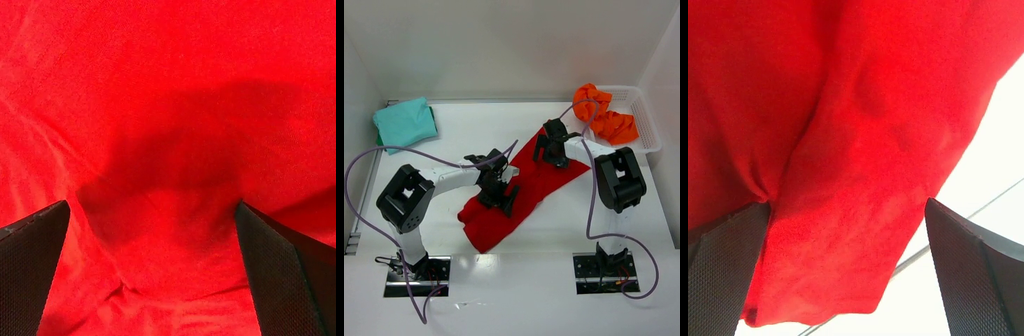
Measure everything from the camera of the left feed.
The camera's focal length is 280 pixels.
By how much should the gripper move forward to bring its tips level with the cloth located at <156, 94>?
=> 3.0 cm.
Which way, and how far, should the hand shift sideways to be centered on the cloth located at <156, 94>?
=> Right by 0.3 cm.
